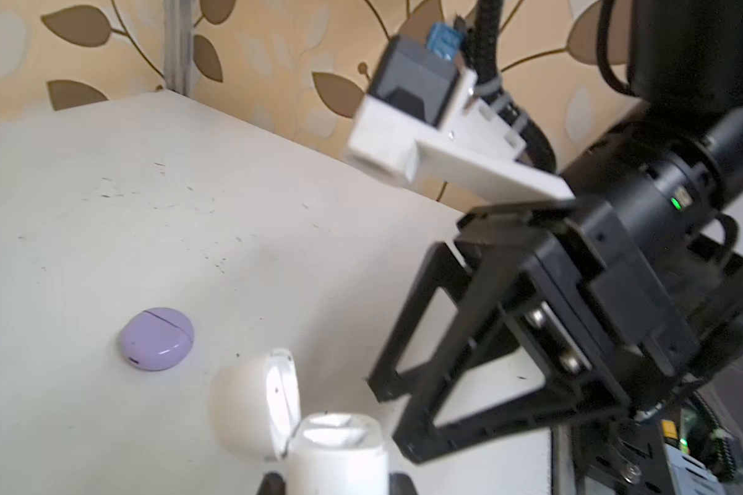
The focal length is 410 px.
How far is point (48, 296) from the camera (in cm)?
33.1
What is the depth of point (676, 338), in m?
0.138
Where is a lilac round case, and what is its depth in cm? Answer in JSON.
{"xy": [159, 335], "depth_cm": 29.9}
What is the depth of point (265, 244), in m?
0.449
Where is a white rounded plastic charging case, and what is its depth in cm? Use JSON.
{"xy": [332, 448], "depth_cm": 7.7}
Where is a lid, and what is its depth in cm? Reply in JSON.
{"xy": [253, 399], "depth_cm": 8.3}
